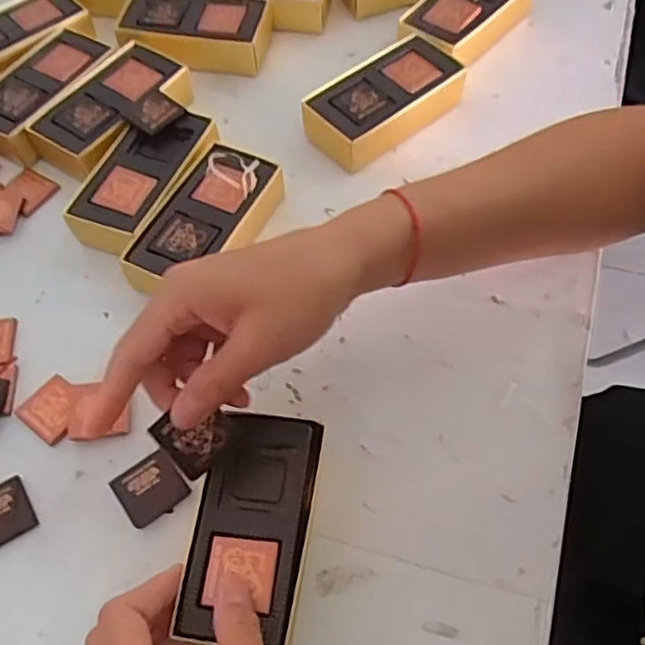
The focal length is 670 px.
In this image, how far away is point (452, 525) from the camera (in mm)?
355

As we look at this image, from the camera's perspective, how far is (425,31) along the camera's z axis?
1.717ft

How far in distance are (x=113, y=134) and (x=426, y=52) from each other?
0.238m

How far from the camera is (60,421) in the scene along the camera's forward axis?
1.280 ft

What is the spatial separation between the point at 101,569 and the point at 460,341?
0.801 ft

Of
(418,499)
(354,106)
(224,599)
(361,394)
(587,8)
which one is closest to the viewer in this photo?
(224,599)

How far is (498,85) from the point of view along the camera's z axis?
53.4 centimetres

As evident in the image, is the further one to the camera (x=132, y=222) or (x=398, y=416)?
(x=132, y=222)

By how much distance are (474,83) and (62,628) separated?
46.6 cm

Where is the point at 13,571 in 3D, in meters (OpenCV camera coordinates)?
(-0.165, 0.133, 0.350)

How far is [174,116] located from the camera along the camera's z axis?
0.482m

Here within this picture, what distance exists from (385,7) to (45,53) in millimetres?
278

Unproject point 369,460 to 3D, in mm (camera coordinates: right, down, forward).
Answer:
(27, 79, 376)

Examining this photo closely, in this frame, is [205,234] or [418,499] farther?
[205,234]

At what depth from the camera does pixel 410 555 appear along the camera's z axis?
34.6 cm

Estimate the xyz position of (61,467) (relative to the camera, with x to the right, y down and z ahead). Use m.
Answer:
(-0.149, 0.084, 0.380)

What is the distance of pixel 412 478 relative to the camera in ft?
1.215

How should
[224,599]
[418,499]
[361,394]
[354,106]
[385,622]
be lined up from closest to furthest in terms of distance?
[224,599]
[385,622]
[418,499]
[361,394]
[354,106]

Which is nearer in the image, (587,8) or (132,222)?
(132,222)

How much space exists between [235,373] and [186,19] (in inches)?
14.31

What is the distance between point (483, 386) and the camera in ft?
1.311

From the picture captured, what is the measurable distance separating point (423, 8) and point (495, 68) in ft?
0.248

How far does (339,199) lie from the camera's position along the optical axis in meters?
0.474
